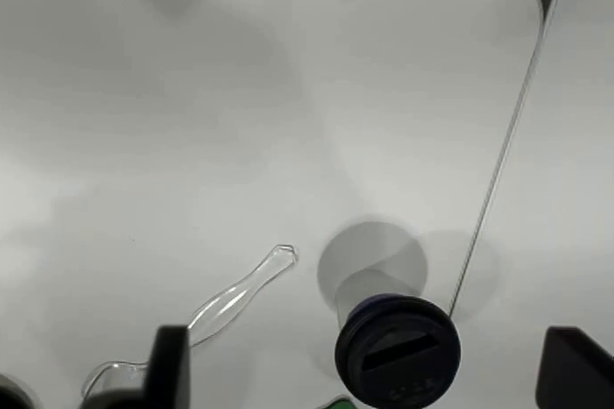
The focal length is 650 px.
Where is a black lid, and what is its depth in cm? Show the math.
Location: (399, 341)
Edges: (340, 332), (455, 374)
Size in pixels = sqrt((455 - 340)**2 + (374 - 332)**2) = 122 px
Real size ~ 7.6 cm
Distance = focal length * real size / size in pixels = 650 * 7.6 / 122 = 40.5 cm
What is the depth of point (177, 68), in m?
0.44
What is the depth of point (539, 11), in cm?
43.2
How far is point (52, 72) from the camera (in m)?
0.44
